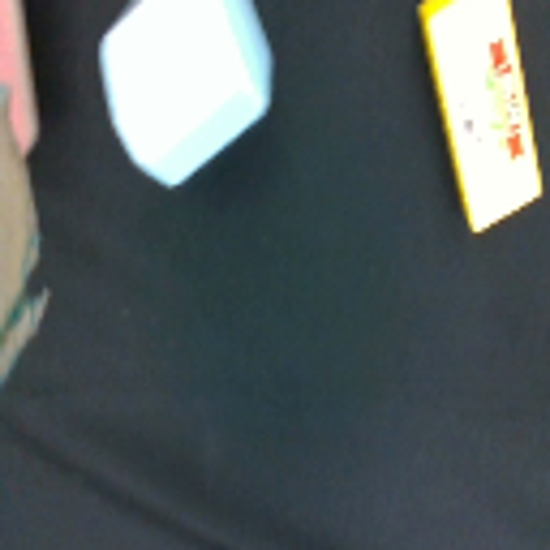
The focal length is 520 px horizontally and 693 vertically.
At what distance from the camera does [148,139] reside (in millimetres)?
223

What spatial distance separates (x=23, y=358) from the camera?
1.088 ft

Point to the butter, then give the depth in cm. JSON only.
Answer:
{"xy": [491, 105], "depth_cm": 26.3}

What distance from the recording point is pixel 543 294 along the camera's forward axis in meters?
0.322

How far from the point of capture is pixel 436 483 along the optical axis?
375 millimetres

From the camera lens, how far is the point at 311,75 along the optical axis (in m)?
0.275

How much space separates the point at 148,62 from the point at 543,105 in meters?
0.205

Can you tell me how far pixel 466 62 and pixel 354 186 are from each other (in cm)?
7.4

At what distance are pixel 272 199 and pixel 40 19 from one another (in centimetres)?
13.6

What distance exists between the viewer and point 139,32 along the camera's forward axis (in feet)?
0.693

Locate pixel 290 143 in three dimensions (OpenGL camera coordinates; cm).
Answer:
(0.8, 5.6, -28.8)

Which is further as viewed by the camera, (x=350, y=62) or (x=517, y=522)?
(x=517, y=522)

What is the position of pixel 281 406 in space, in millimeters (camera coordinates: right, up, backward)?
(5, -63, -349)

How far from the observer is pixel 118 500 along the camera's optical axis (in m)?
0.374

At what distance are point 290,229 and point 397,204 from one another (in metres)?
0.063

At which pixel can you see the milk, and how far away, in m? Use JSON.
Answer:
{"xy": [191, 83], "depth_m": 0.216}

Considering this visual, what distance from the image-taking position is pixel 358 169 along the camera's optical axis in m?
0.293

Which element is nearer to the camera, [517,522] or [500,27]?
[500,27]
